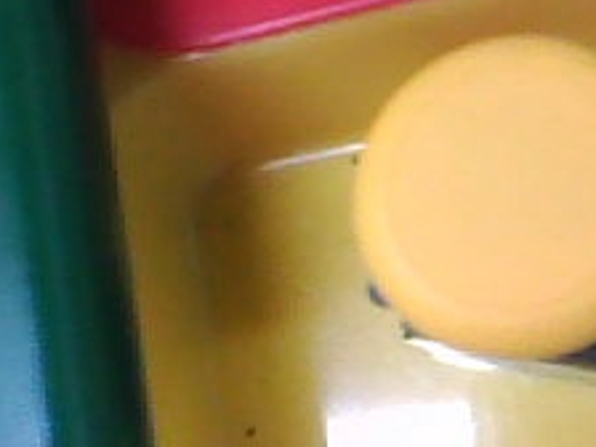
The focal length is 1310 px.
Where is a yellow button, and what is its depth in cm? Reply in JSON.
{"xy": [525, 168], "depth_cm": 15.3}
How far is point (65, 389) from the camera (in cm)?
17.2
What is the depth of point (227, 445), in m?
0.24
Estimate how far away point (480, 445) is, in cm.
22.6
